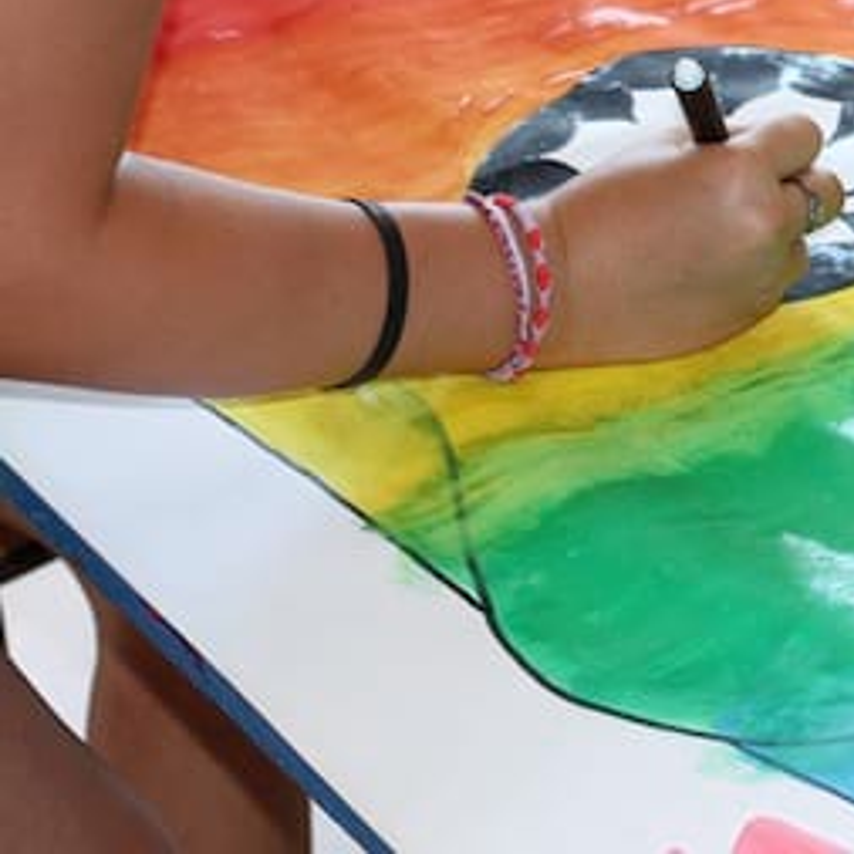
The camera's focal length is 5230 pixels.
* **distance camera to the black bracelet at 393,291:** 170 cm
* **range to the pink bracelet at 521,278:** 173 cm
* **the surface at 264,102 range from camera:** 192 cm
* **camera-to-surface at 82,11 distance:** 153 cm
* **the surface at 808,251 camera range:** 184 cm
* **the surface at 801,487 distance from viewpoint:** 172 cm
